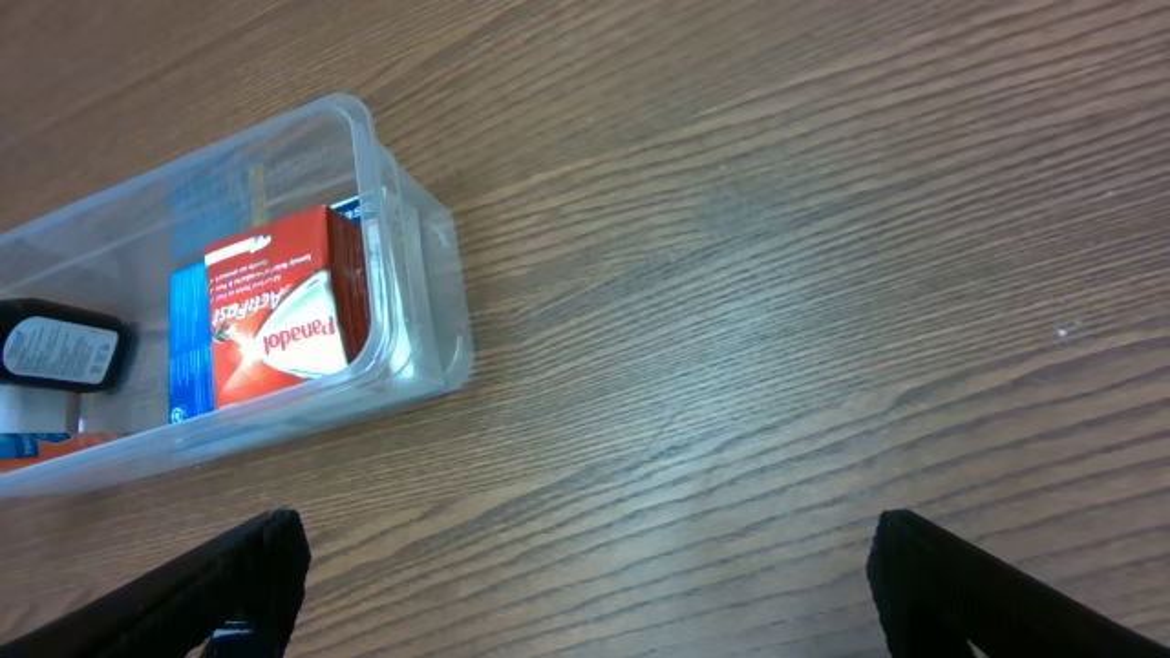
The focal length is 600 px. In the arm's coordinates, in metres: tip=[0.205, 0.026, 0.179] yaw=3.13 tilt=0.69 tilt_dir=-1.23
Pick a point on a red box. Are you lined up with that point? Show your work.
Red box: pixel (286, 267)
Spot straight below the gripper: (693, 487)
Error right in the image: about -0.173 m
Error up in the image: about 0.097 m
Image right, in the arm's axes = (cos(yaw), sin(yaw)) = (cos(3.13), sin(3.13)) = (-1.000, 0.012)
Image up, in the arm's axes = (-sin(yaw), cos(yaw)) = (-0.012, -1.000)
Move = error right * image right + error up * image up = -0.173 * (-1.000, 0.012) + 0.097 * (-0.012, -1.000) = (0.172, -0.099) m
Target = tip + move = (0.205, 0.026) + (0.172, -0.099) = (0.377, -0.073) m
Length of the move = sqrt(0.172^2 + (-0.099)^2) = 0.198 m
Lined up (within 0.02 m)? 0.198 >= 0.02, so no
